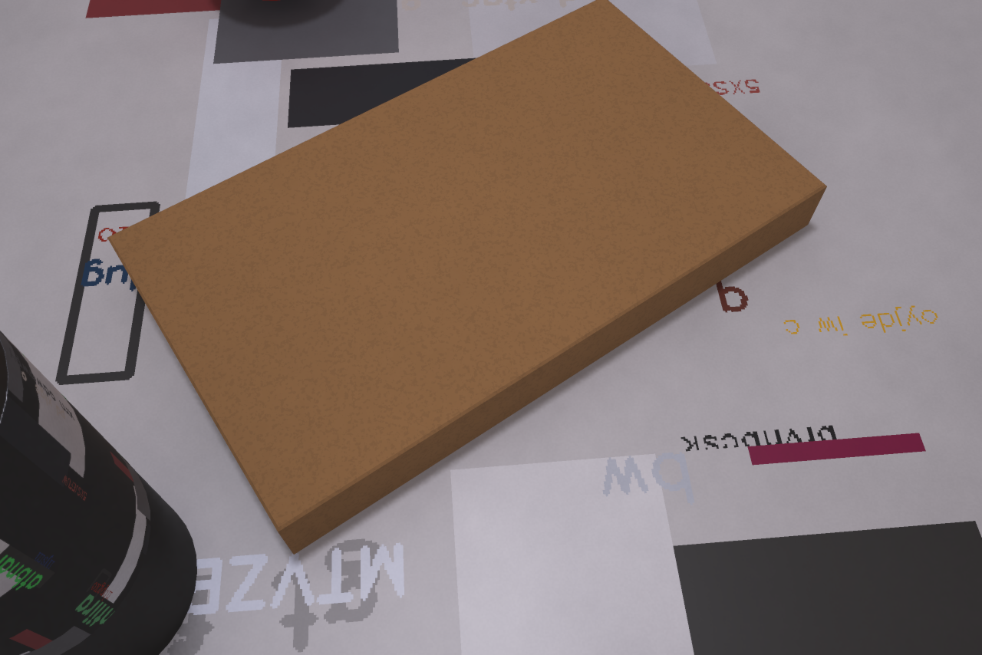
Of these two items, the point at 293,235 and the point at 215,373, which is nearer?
the point at 215,373

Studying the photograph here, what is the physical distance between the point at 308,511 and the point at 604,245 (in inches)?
5.03

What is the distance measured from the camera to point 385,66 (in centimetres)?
36.4

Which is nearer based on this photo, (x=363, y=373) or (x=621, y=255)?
(x=363, y=373)

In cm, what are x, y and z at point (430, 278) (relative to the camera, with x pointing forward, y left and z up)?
(27.9, 2.0, 1.6)

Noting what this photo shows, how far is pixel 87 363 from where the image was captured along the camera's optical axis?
0.290m

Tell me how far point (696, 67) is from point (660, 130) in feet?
0.224

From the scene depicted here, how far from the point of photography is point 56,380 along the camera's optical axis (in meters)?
0.287

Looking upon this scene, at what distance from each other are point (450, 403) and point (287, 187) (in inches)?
4.06

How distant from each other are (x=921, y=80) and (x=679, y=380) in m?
0.183

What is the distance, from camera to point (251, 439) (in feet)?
0.821

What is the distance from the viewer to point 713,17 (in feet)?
1.243

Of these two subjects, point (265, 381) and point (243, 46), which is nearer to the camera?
point (265, 381)

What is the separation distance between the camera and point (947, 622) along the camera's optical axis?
0.802 ft

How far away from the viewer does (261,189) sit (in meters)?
0.299

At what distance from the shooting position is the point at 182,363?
26.4 centimetres

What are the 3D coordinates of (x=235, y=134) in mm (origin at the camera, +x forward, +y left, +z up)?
(345, 103, 78)
